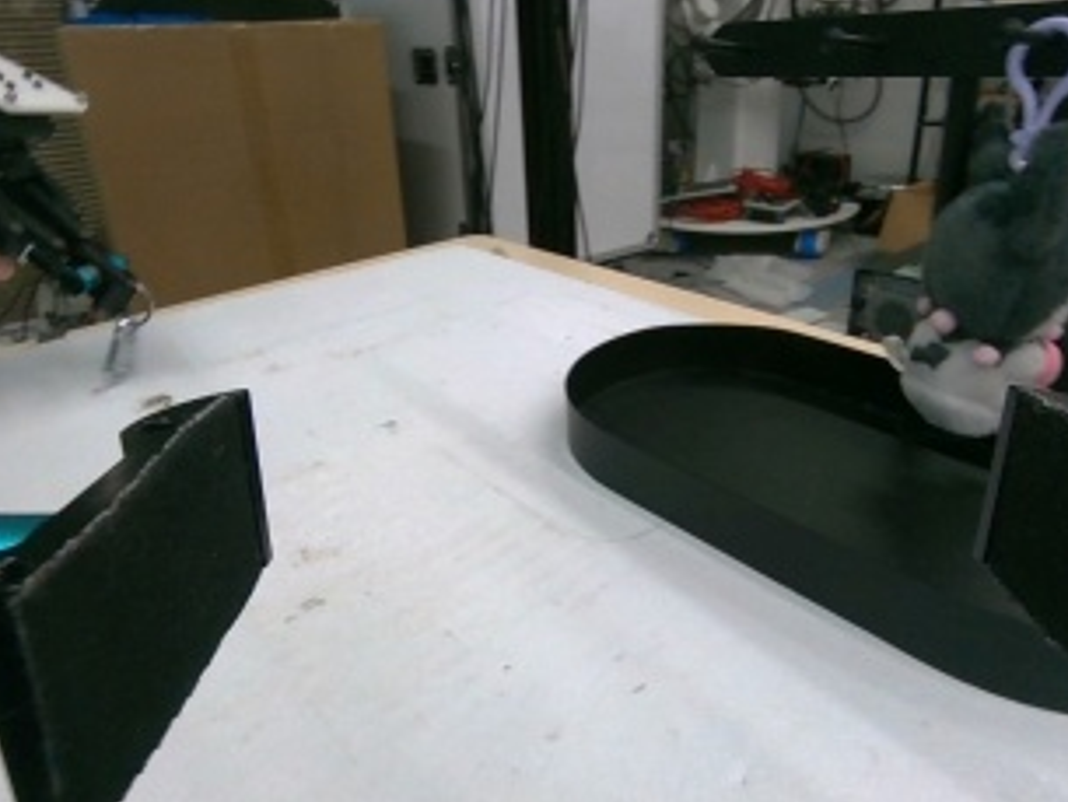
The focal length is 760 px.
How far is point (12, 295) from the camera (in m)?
2.259
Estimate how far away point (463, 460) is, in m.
0.382
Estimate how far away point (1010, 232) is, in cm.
26.9
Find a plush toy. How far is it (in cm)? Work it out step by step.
Position in the image: (1006, 267)
Edges: (945, 425), (1063, 125)
Apparent size = sqrt((1063 - 945)^2 + (425 - 125)^2) = 322 px
Real size ≈ 12.1 cm
Depth = focal length * real size / apparent size = 760 * 12.1 / 322 = 28.6 cm
